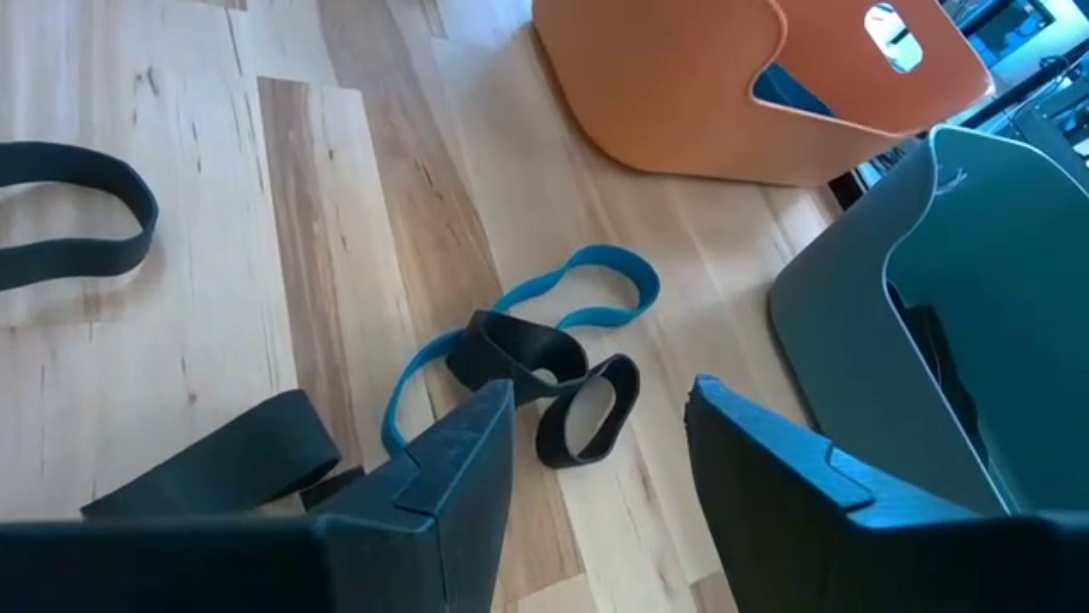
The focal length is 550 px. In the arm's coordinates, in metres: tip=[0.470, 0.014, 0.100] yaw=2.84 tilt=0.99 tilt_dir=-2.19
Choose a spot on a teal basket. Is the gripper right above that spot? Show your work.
Teal basket: at (965, 230)
Where the gripper would land: (451, 507)
Error right in the picture ≈ 0.304 m
Error up in the picture ≈ 0.187 m
Picture right, in the arm's axes = (cos(yaw), sin(yaw)) = (cos(2.84), sin(2.84)) = (-0.955, 0.297)
Picture up, in the arm's axes = (-sin(yaw), cos(yaw)) = (-0.297, -0.955)
Move = error right * picture right + error up * picture up = 0.304 * (-0.955, 0.297) + 0.187 * (-0.297, -0.955) = (-0.346, -0.088) m
Target = tip + move = (0.470, 0.014) + (-0.346, -0.088) = (0.124, -0.074) m
Length of the move = sqrt((-0.346)^2 + (-0.088)^2) = 0.357 m
Lined up (within 0.02 m)? 0.357 >= 0.02, so no
